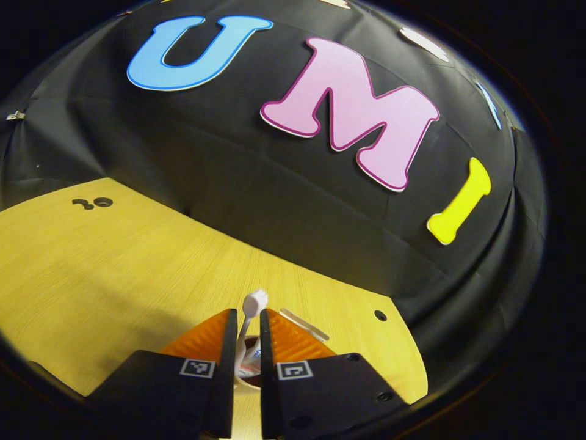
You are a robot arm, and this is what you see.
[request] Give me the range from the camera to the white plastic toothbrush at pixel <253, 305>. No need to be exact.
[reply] Looking through the camera, the white plastic toothbrush at pixel <253, 305> is about 131mm away.
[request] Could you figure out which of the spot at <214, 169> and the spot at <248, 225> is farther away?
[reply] Looking at the spot at <214, 169> and the spot at <248, 225>, the one further back is the spot at <248, 225>.
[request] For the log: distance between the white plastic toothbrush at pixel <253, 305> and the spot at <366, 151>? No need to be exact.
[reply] The segment joining the white plastic toothbrush at pixel <253, 305> and the spot at <366, 151> has a length of 385mm.
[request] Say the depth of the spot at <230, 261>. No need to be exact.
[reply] Along the camera's viewing axis, the spot at <230, 261> is 401mm out.
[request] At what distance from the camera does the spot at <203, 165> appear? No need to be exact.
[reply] The camera's distance to the spot at <203, 165> comes out to 387mm.
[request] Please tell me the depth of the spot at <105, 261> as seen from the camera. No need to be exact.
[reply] The camera sees the spot at <105, 261> at a depth of 203mm.
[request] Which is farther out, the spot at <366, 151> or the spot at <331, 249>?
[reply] Ranking the spot at <366, 151> and the spot at <331, 249> by depth, the farther comes out as the spot at <331, 249>.
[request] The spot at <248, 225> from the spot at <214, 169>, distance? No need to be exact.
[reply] The distance from the spot at <248, 225> to the spot at <214, 169> is 175mm.
